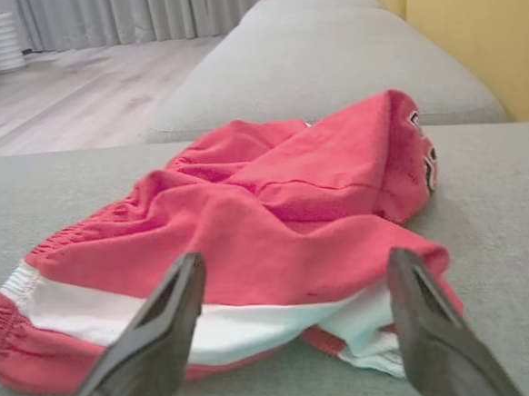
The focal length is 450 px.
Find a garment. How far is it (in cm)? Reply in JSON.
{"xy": [285, 196], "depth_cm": 22.9}
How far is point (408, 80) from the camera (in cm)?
68.8
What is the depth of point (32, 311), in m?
0.21
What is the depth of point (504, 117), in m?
0.66
